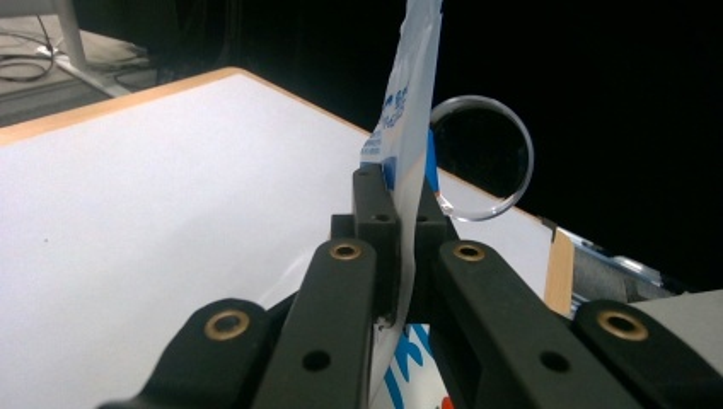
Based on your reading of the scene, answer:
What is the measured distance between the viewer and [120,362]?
22.9cm

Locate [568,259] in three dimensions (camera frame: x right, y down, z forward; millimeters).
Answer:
(254, 68, 446)

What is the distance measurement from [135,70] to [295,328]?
82.69 inches

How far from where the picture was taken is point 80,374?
0.219 m

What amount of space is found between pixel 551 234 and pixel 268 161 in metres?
0.360

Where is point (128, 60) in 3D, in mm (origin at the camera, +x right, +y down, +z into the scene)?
(-1138, -708, 1805)

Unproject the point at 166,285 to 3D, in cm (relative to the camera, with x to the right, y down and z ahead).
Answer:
(-14.5, 6.1, 27.6)

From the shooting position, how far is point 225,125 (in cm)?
45.7

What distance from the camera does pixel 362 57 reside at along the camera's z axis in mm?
1253

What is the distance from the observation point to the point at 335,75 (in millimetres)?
1350

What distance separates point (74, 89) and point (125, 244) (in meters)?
1.681

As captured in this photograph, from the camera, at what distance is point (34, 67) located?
5.179ft

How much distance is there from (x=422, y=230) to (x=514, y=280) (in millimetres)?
25

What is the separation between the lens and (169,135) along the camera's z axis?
413 mm

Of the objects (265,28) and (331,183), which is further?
(265,28)

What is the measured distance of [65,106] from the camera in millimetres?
1439

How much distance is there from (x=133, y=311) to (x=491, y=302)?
0.269 metres

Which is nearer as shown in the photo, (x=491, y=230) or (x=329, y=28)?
(x=491, y=230)

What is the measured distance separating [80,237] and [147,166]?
0.103m

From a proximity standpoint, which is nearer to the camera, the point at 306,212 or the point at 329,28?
the point at 306,212

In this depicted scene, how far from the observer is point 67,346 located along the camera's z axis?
0.748 ft

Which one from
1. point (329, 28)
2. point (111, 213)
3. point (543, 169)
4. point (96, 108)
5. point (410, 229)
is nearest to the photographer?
point (410, 229)

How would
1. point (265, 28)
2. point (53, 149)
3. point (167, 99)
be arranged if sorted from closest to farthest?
1. point (53, 149)
2. point (167, 99)
3. point (265, 28)
